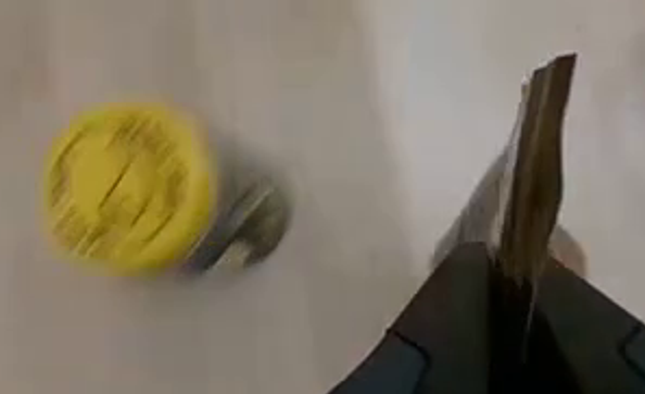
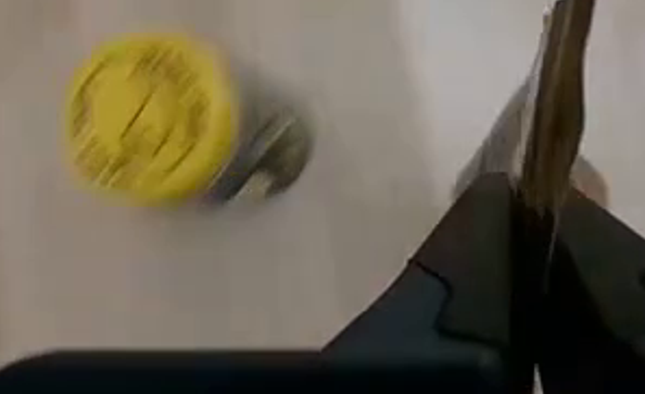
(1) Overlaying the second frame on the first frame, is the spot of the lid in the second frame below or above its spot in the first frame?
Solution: Above.
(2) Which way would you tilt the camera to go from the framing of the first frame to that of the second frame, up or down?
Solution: Down.
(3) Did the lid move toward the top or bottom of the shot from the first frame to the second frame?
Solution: Top.
